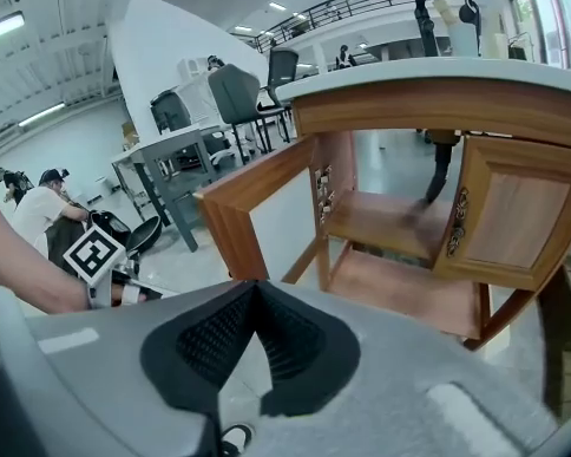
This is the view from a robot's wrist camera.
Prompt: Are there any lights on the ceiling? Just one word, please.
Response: Yes

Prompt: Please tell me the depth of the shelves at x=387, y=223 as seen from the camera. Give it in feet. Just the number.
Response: 1.4

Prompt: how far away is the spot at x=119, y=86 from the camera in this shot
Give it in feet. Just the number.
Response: 7.0

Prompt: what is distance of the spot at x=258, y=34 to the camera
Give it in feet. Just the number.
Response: 13.8

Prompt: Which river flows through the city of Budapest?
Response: The Danube

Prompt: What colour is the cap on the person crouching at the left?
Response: The cap is dark, close to black or navy.

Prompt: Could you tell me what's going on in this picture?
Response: A gripper is held up in front of an open wooden cabinet in a bright, spacious room with chairs, tables and a few people in the background.

